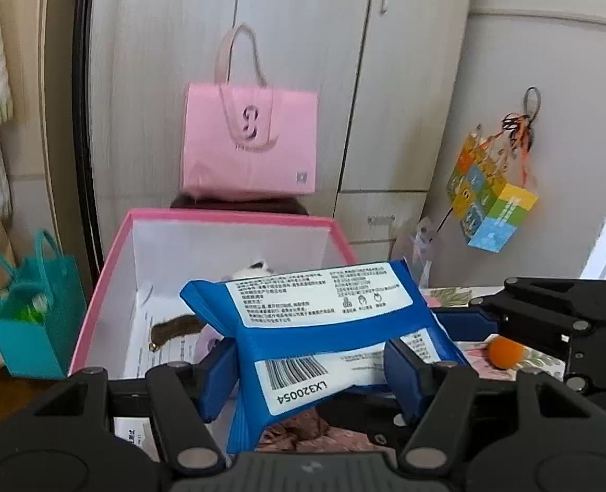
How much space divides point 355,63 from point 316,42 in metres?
0.130

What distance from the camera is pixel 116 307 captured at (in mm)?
292

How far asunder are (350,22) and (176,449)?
3.487ft

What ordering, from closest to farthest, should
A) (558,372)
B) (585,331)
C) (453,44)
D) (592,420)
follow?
(592,420) → (585,331) → (558,372) → (453,44)

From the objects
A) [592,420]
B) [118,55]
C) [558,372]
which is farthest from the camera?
[118,55]

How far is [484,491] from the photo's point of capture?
0.047 metres

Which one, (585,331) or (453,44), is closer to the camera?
(585,331)

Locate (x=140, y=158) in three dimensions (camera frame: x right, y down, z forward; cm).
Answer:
(-41.7, -22.5, 92.3)

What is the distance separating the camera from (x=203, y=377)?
105mm

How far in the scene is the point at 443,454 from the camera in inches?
2.36

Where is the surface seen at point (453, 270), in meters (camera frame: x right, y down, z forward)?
(0.481, 0.078, 1.181)

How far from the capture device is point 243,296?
0.152 meters

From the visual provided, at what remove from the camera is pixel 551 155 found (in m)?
0.777

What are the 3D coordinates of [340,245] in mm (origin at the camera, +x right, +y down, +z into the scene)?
(35, 0, 367)

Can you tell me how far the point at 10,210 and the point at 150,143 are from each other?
1.718 feet

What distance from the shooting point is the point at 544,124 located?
79.1 cm

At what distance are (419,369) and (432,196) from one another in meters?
1.261

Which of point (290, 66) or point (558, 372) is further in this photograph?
point (290, 66)

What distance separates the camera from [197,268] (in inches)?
15.26

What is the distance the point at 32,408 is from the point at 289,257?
33.6 cm

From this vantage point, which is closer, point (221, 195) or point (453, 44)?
point (221, 195)

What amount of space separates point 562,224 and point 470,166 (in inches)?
11.89

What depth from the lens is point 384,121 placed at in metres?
1.095
